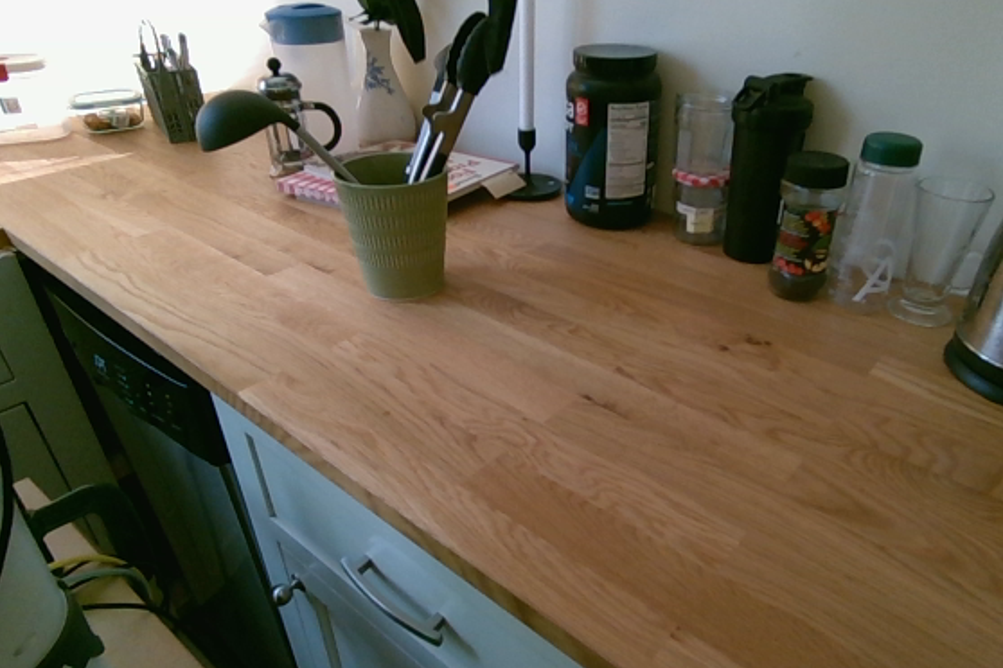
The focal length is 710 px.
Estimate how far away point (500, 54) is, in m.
0.585
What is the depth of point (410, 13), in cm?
60.5
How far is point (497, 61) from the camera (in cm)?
58.5
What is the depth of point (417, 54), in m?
0.626
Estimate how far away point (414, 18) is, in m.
0.610
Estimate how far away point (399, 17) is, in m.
0.606
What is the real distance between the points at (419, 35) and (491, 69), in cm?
8.7
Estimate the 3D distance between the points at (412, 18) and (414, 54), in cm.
2.9
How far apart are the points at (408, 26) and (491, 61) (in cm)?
8.7
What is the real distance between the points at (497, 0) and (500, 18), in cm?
1.6
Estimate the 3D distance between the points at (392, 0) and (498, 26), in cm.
10.6
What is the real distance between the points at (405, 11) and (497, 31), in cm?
9.2
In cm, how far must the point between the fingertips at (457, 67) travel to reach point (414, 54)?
4.1
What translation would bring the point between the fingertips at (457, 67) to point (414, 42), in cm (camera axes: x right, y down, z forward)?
-3.8, -2.2, 0.2
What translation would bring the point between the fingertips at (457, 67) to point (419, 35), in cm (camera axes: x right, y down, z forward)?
-3.4, -3.0, 0.5
